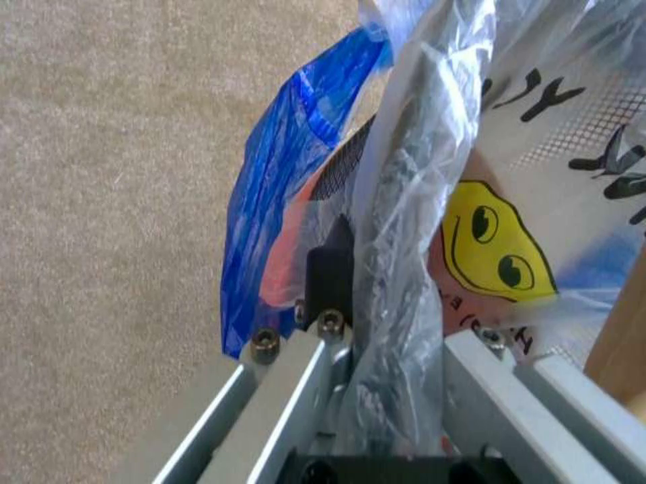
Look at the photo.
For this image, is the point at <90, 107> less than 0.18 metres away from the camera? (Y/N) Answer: N.
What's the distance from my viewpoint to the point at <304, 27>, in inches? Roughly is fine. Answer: 24 inches.
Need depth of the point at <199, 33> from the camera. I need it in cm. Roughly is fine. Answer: 50 centimetres.
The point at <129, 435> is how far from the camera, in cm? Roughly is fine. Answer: 33 centimetres.
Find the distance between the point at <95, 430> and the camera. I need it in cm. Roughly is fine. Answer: 32 centimetres.
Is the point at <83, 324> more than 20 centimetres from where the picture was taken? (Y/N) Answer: Y.
